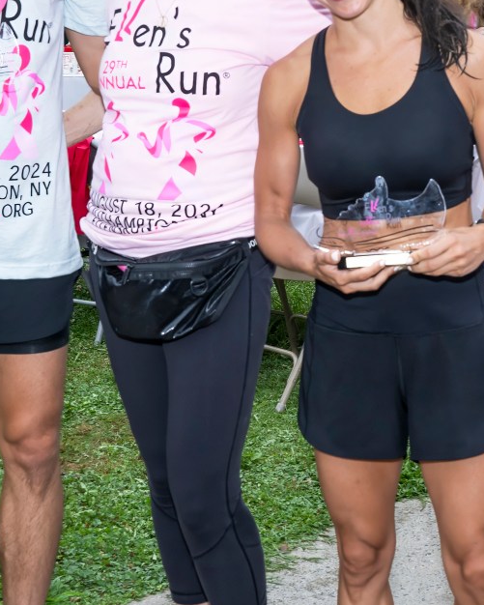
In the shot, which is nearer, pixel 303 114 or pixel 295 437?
pixel 303 114

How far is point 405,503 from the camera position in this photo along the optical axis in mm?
4660

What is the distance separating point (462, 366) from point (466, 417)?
9 cm

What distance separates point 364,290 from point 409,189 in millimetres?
212

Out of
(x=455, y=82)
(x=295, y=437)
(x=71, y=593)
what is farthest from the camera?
(x=295, y=437)

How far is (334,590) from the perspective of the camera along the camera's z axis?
3.87 m

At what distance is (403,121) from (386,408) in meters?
0.53

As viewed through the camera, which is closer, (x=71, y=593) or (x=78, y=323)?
(x=71, y=593)

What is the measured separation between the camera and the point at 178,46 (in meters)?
2.62

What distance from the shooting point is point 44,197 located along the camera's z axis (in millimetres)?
2848

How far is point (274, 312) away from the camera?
7421mm

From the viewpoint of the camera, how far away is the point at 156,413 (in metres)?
2.80

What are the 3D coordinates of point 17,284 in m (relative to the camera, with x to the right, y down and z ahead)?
(-0.48, -0.04, 2.84)

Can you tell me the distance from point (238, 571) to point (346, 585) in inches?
9.5

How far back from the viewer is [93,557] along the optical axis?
13.4 ft

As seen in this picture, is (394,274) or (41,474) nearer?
(394,274)

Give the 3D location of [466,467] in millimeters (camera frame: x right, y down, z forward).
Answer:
(410, 301, 2514)

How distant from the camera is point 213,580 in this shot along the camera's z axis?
9.21 ft

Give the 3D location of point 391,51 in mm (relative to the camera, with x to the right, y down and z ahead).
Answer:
(280, -469, 2519)

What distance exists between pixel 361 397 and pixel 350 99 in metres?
0.56

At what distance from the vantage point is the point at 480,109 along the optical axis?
8.22 feet

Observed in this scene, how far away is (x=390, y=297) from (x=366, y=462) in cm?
33

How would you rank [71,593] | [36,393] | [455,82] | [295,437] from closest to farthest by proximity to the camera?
[455,82] → [36,393] → [71,593] → [295,437]
